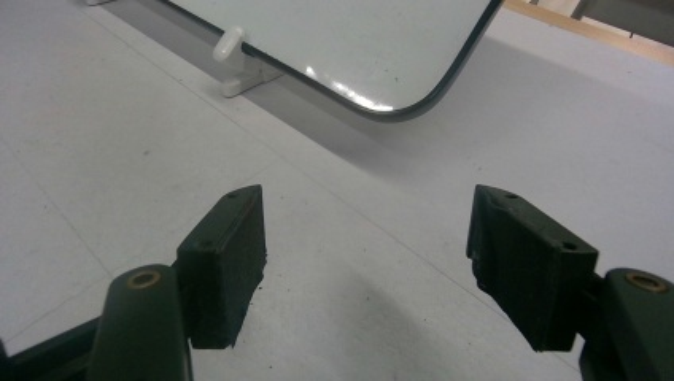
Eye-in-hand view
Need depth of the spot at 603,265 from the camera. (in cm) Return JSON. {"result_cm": 16}
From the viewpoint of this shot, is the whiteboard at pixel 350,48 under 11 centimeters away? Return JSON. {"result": false}
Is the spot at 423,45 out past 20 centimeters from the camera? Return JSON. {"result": false}
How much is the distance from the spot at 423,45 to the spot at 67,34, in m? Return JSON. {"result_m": 0.25}
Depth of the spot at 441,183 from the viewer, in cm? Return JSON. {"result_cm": 18}
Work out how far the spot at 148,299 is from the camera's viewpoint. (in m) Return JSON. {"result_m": 0.06}
